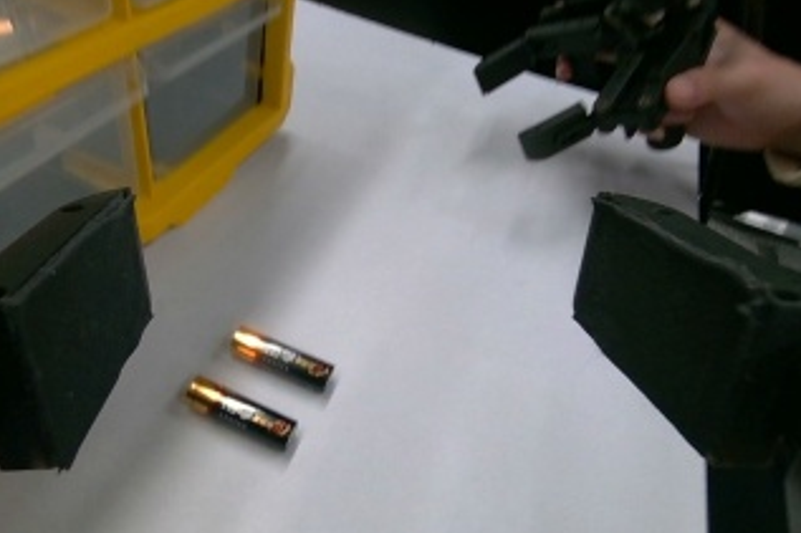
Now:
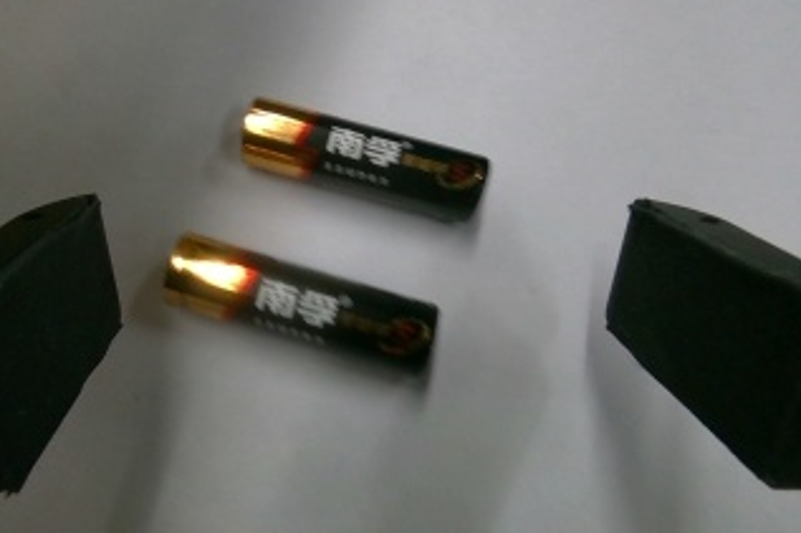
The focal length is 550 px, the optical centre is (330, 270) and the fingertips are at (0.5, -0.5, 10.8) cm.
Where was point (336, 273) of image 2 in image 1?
[258, 401]
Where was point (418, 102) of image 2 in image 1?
[315, 338]
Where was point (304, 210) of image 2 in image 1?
[252, 377]
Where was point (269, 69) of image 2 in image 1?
[250, 314]
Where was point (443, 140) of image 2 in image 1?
[322, 357]
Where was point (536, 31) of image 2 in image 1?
[380, 315]
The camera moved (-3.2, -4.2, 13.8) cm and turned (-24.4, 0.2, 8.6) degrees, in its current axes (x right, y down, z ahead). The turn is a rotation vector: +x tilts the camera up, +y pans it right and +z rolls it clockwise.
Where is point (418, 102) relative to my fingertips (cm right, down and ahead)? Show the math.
Same point in image 1: (315, 338)
Lens distortion: small
With the camera's turn undone = (315, 338) rotated by (24.4, -0.2, -8.6) degrees = (305, 101)
Shift in x = 305 - 418 = -113 px
Pixels from centre = 305 - 330 = -25 px
Depth = (focal length * move right - pixels from centre * move ahead) / shift = (550 * (-3.2) - (-25) * 13.8) / (-113) = (-1760 - (-345)) / (-113) = -1415 / (-113) = 12.5 cm
Right of the camera = (x - centre x) * depth / focal length = (418 - 330) * 12.5 / 550 = 2.0 cm
Down from the camera = (y - centre y) * depth / focal length = (102 - 270) * 12.5 / 550 = -3.8 cm
From the fingertips = (right, down, depth) - fingertips = (2.0, -3.8, 12.5) - (0.5, -0.5, 10.8) = (1.5, -3.3, 1.7) cm
Is that point where the fingertips would close? no
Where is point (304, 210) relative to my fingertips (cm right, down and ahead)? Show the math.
Same point in image 1: (252, 377)
Lens distortion: small
With the camera's turn undone = (252, 377) rotated by (24.4, -0.2, -8.6) degrees = (249, 151)
Shift in y = 151 - 210 = -59 px
Pixels from centre = 151 - 270 = -119 px
Depth = (focal length * move down - pixels from centre * move ahead) / shift = (550 * (-4.2) - (-119) * 13.8) / (-59) = (-2310 - (-1642.2)) / (-59) = -667.8 / (-59) = 11.3 cm
Right of the camera = (x - centre x) * depth / focal length = (304 - 330) * 11.3 / 550 = -0.5 cm
Down from the camera = (y - centre y) * depth / focal length = (210 - 270) * 11.3 / 550 = -1.2 cm
From the fingertips = (right, down, depth) - fingertips = (-0.5, -1.2, 11.3) - (0.5, -0.5, 10.8) = (-1.0, -0.7, 0.5) cm
Is that point where the fingertips would close? maybe
